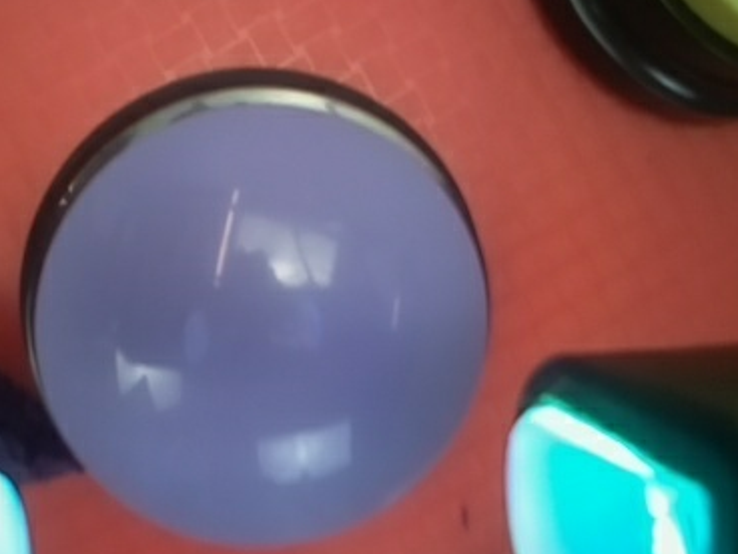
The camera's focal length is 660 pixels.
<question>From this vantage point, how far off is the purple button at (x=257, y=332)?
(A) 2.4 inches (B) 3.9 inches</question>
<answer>B</answer>
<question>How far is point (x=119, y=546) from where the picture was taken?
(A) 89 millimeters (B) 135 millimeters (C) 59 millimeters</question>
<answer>B</answer>
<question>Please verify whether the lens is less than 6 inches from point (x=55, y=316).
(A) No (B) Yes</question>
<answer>B</answer>
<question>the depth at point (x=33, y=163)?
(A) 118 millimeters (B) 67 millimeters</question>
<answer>A</answer>
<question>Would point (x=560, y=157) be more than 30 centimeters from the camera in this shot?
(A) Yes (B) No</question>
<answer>B</answer>
